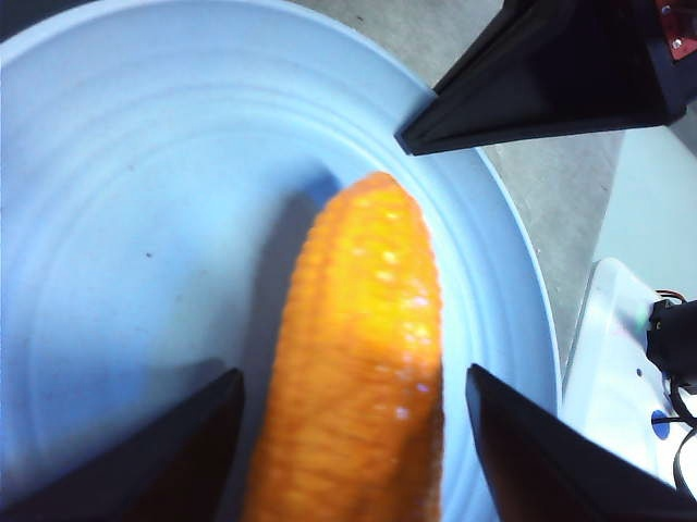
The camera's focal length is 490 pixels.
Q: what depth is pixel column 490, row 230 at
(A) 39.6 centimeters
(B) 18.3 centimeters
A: B
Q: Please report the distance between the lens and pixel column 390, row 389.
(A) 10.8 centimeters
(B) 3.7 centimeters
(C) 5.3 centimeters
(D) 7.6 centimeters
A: A
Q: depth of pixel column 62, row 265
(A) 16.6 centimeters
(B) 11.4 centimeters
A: B
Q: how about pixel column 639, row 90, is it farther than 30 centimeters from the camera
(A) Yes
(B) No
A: B
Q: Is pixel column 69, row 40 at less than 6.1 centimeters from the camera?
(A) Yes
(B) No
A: B
